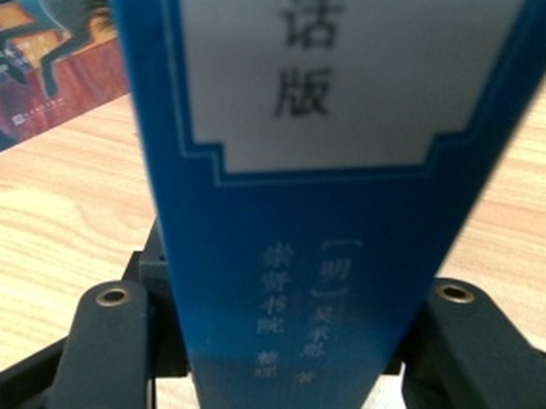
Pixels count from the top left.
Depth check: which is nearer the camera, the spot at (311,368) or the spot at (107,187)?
The spot at (311,368)
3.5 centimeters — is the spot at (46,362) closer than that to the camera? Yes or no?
No
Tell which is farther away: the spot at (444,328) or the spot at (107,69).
The spot at (107,69)
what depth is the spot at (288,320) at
6.2 centimeters
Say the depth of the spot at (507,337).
6.7 centimeters
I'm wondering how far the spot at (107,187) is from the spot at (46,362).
15.4 centimeters
